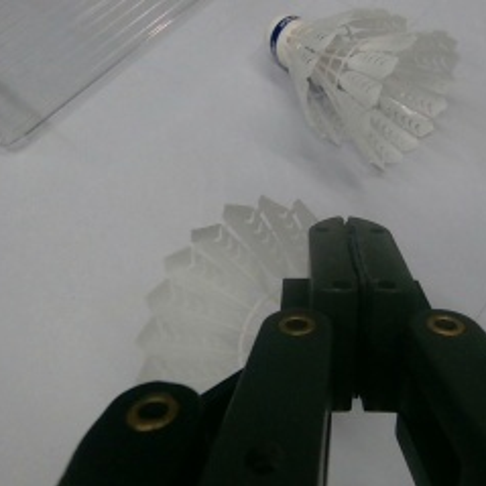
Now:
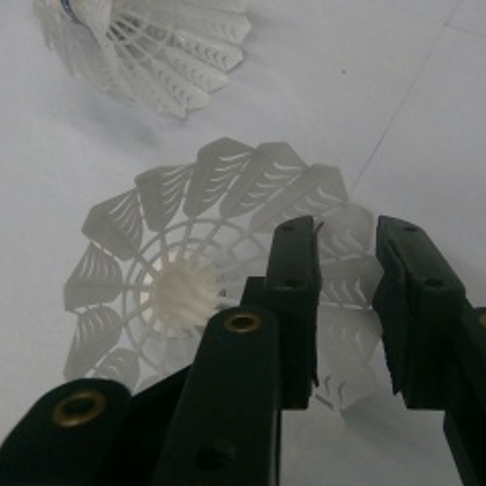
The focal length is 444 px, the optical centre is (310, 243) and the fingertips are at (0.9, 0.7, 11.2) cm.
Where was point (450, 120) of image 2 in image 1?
out of view
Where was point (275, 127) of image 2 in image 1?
[457, 191]
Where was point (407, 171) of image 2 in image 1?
out of view
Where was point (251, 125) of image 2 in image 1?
[436, 185]
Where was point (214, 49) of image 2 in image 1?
[409, 117]
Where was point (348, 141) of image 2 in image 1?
out of view
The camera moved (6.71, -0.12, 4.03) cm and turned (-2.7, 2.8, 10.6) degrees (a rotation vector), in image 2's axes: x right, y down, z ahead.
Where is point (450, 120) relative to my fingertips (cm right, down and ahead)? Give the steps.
In image 1: out of view, so can't triangulate
Estimated depth ≈ 16.7 cm
Right of the camera = (x - centre x) · depth / focal length = (450 - 310) · 16.7 / 444 = 5.3 cm
Down from the camera = (y - centre y) · depth / focal length = (120 - 243) · 16.7 / 444 = -4.6 cm
Offset = (right, down, depth) - fingertips = (5.3, -4.6, 16.7) - (0.9, 0.7, 11.2) = (4.4, -5.3, 5.5) cm
Between the fingers? no
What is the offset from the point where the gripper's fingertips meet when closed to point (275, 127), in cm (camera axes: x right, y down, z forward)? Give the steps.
In image 1: (457, 191)
Lens distortion: small
Without the rotation = (457, 191) rotated by (2.7, -2.8, -10.6) degrees = (421, 147)
Parallax in x = 421 - 275 = 146 px
Pixels from centre = 421 - 310 = 111 px
Depth = (focal length · move right - pixels from centre · move ahead) / parallax = (444 · 6.71 - 111 · 4.03) / 146 = (2979.24 - 447.33) / 146 = 2531.91 / 146 = 17.3 cm
Right of the camera = (x - centre x) · depth / focal length = (275 - 310) · 17.3 / 444 = -1.4 cm
Down from the camera = (y - centre y) · depth / focal length = (127 - 243) · 17.3 / 444 = -4.5 cm
Offset = (right, down, depth) - fingertips = (-1.4, -4.5, 17.3) - (0.9, 0.7, 11.2) = (-2.3, -5.2, 6.1) cm
Between the fingers? no
